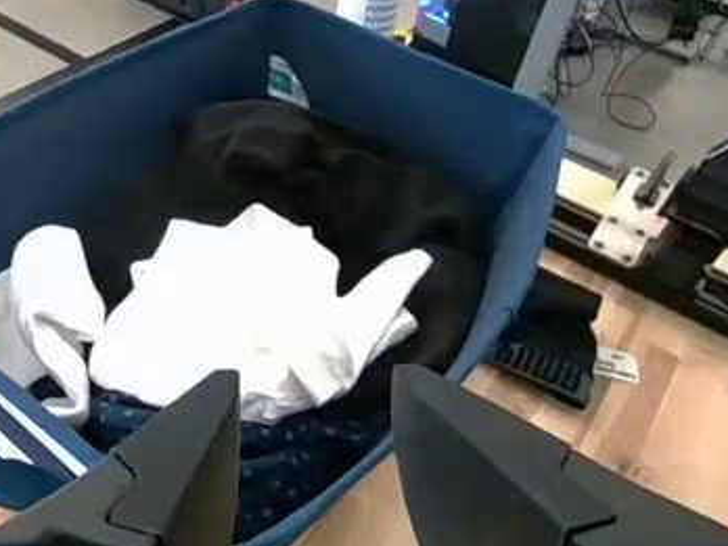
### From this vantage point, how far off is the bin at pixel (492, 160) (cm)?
Its depth is about 46.8 cm.

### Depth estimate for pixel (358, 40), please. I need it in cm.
I'd say 49.2 cm.

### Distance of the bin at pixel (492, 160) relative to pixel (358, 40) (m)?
Roughly 0.129 m.

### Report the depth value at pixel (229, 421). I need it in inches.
Roughly 3.4 in from the viewpoint.

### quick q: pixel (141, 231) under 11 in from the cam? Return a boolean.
false

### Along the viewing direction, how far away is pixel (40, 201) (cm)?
Depth: 41.9 cm.

